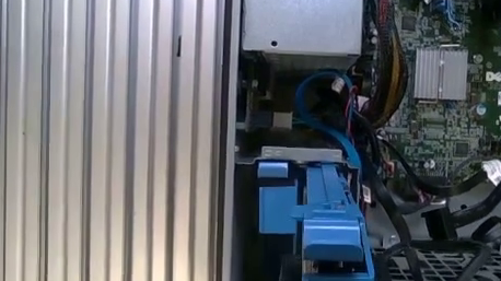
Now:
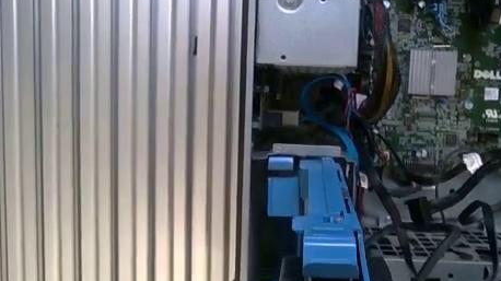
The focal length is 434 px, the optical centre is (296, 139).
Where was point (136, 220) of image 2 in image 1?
[110, 240]
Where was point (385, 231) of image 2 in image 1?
[391, 251]
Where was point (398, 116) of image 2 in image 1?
[403, 123]
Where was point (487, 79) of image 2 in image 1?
[500, 82]
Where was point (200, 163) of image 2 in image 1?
[183, 176]
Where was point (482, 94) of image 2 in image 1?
[496, 98]
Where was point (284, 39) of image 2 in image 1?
[276, 22]
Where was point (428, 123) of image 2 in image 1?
[436, 130]
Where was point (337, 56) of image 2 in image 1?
[337, 42]
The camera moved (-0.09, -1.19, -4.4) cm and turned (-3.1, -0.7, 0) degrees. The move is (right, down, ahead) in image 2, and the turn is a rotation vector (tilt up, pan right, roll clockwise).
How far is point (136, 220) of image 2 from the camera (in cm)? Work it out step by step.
In image 1: (110, 240)
Lens distortion: small
Corrected for the turn = (110, 240) rotated by (3.1, 0.7, 0) degrees = (118, 215)
Disparity in x = 118 - 136 = -18 px
Pixels from centre = 118 - 296 = -178 px
Depth = (focal length * move right - pixels from centre * move ahead) / disparity = (434 * (-0.09) - (-178) * (-4.4)) / (-18) = (-39.06 - 783.2) / (-18) = -822.26 / (-18) = 45.7 cm
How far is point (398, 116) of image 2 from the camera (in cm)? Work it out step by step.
In image 1: (403, 123)
Lens distortion: small
Corrected for the turn = (403, 123) rotated by (3.1, 0.7, 0) degrees = (409, 99)
Disparity in y = 99 - 116 = -17 px
Pixels from centre = 99 - 139 = -40 px
Depth = (focal length * move down - pixels from centre * move ahead) / disparity = (434 * (-1.19) - (-40) * (-4.4)) / (-17) = (-516.46 - 176) / (-17) = -692.46 / (-17) = 40.7 cm
